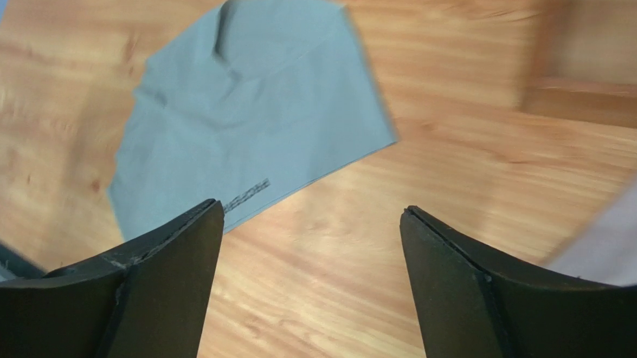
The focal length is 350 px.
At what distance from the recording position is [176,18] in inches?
15.33

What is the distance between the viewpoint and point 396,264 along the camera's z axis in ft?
0.859

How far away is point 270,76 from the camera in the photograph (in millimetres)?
329

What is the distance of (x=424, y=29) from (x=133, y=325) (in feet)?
0.936

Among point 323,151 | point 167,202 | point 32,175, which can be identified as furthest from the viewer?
point 32,175

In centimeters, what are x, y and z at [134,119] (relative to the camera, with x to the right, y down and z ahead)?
(-20.8, -6.7, 38.9)

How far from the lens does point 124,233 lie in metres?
0.368

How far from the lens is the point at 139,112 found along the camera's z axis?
388 millimetres

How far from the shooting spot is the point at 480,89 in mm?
258

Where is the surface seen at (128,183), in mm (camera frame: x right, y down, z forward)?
(-208, 5, 377)

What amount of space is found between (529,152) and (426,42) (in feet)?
0.377

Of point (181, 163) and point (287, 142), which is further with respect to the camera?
point (181, 163)

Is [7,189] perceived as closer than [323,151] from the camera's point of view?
No

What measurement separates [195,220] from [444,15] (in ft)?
0.841

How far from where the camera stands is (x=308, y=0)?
326mm

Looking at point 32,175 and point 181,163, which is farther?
point 32,175

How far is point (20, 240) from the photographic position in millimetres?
432

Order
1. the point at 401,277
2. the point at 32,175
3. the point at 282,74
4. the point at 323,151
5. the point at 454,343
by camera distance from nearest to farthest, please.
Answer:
the point at 454,343 → the point at 401,277 → the point at 323,151 → the point at 282,74 → the point at 32,175

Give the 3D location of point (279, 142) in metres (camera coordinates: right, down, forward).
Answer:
(-0.035, -0.033, 0.315)

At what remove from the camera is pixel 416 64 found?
279mm

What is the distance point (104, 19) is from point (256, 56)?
9.90 inches

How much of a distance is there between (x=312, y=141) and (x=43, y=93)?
410 millimetres

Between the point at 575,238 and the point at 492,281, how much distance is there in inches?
7.77
